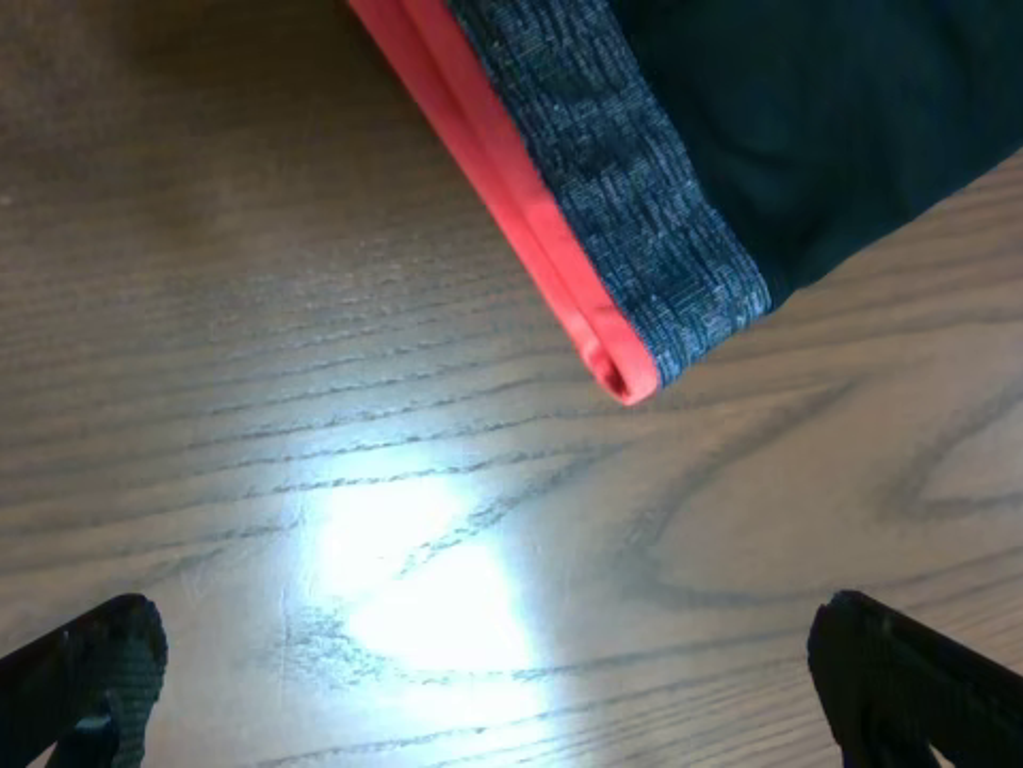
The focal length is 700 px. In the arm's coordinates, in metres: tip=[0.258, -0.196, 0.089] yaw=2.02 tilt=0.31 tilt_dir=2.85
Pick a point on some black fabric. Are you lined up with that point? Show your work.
Black fabric: pixel (849, 103)
Spot straight below the gripper: (409, 427)
Error right in the image ~ 0.119 m
Error up in the image ~ 0.089 m
Image right, in the arm's axes = (cos(yaw), sin(yaw)) = (cos(2.02), sin(2.02)) = (-0.434, 0.901)
Image up, in the arm's axes = (-sin(yaw), cos(yaw)) = (-0.901, -0.434)
Move = error right * image right + error up * image up = 0.119 * (-0.434, 0.901) + 0.089 * (-0.901, -0.434) = (-0.132, 0.069) m
Target = tip + move = (0.258, -0.196) + (-0.132, 0.069) = (0.126, -0.127) m
Length of the move = sqrt((-0.132)**2 + 0.069**2) = 0.149 m
Lined up (within 0.02 m)? 0.149 >= 0.02, so no
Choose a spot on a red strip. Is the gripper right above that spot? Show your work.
Red strip: pixel (416, 45)
Spot straight below the gripper: (409, 427)
Error right in the image ~ 0.001 m
Error up in the image ~ 0.095 m
Image right, in the arm's axes = (cos(yaw), sin(yaw)) = (cos(2.02), sin(2.02)) = (-0.434, 0.901)
Image up, in the arm's axes = (-sin(yaw), cos(yaw)) = (-0.901, -0.434)
Move = error right * image right + error up * image up = 0.001 * (-0.434, 0.901) + 0.095 * (-0.901, -0.434) = (-0.086, -0.040) m
Target = tip + move = (0.258, -0.196) + (-0.086, -0.040) = (0.172, -0.236) m
Length of the move = sqrt((-0.086)**2 + (-0.040)**2) = 0.095 m
Lined up (within 0.02 m)? 0.095 >= 0.02, so no
